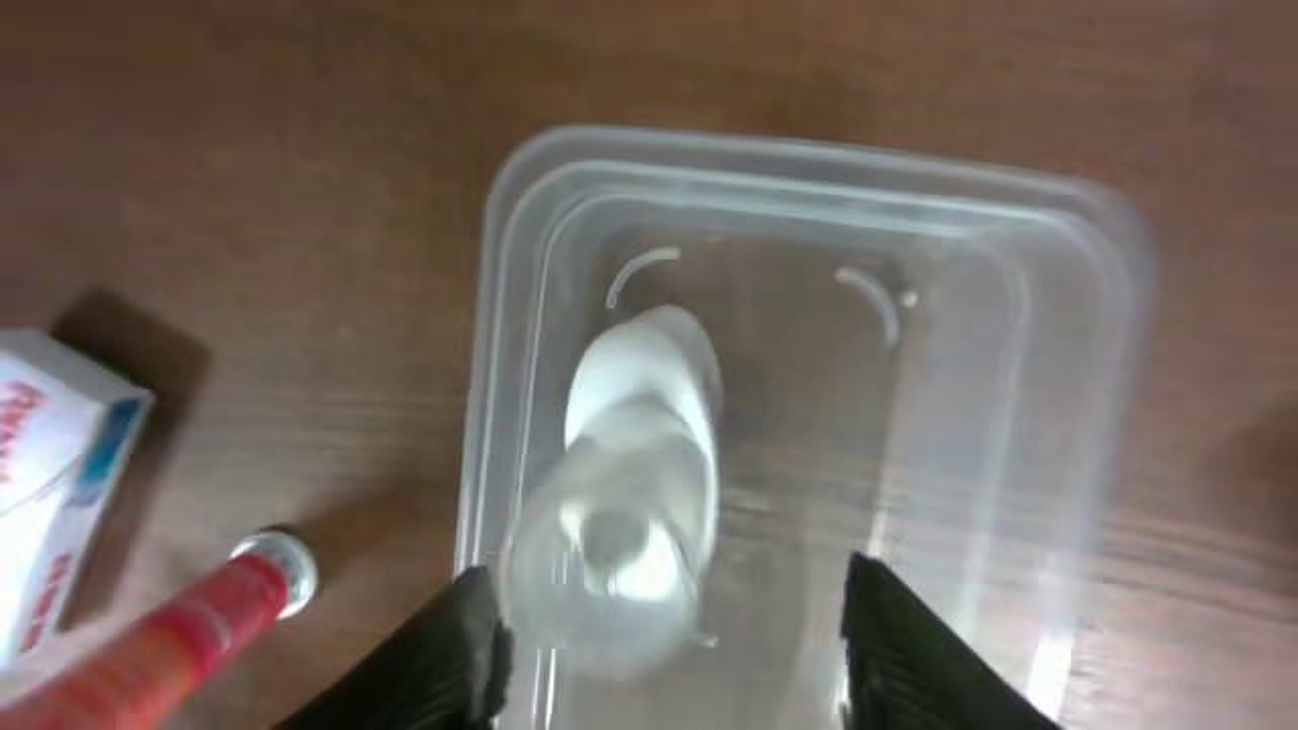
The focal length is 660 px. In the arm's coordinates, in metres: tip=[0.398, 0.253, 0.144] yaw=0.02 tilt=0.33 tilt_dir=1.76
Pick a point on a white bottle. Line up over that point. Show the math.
White bottle: at (583, 568)
Where the gripper would land: (642, 597)
Offset right in the image ≈ -0.009 m
Offset up in the image ≈ 0.004 m
Image right, in the arm's axes = (cos(yaw), sin(yaw)) = (cos(0.02), sin(0.02)) = (1.000, 0.020)
Image up, in the arm's axes = (-sin(yaw), cos(yaw)) = (-0.020, 1.000)
Move = offset right · image right + offset up · image up = -0.009 · (1.000, 0.020) + 0.004 · (-0.020, 1.000) = (-0.009, 0.004) m
Target = tip + move = (0.398, 0.253) + (-0.009, 0.004) = (0.389, 0.257) m
Length of the move = √((-0.009)² + 0.004²) = 0.010 m
Lined up before the move (within 0.02 m)? 0.010 < 0.02, so yes
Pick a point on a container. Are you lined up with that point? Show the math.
Container: at (917, 290)
Where the gripper would land: (642, 597)
Offset right in the image ≈ 0.087 m
Offset up in the image ≈ 0.046 m
Image right, in the arm's axes = (cos(yaw), sin(yaw)) = (cos(0.02), sin(0.02)) = (1.000, 0.020)
Image up, in the arm's axes = (-sin(yaw), cos(yaw)) = (-0.020, 1.000)
Move = offset right · image right + offset up · image up = 0.087 · (1.000, 0.020) + 0.046 · (-0.020, 1.000) = (0.086, 0.048) m
Target = tip + move = (0.398, 0.253) + (0.086, 0.048) = (0.484, 0.301) m
Length of the move = √(0.086² + 0.048²) = 0.098 m
Lined up (within 0.02 m)? 0.098 ≥ 0.02, so no
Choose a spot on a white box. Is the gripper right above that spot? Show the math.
White box: at (74, 408)
Where the gripper would land: (642, 597)
Offset right in the image ≈ -0.207 m
Offset up in the image ≈ 0.004 m
Image right, in the arm's axes = (cos(yaw), sin(yaw)) = (cos(0.02), sin(0.02)) = (1.000, 0.020)
Image up, in the arm's axes = (-sin(yaw), cos(yaw)) = (-0.020, 1.000)
Move = offset right · image right + offset up · image up = -0.207 · (1.000, 0.020) + 0.004 · (-0.020, 1.000) = (-0.207, 0.000) m
Target = tip + move = (0.398, 0.253) + (-0.207, 0.000) = (0.191, 0.253) m
Length of the move = √((-0.207)² + 0.000²) = 0.207 m
Lined up (within 0.02 m)? 0.207 ≥ 0.02, so no
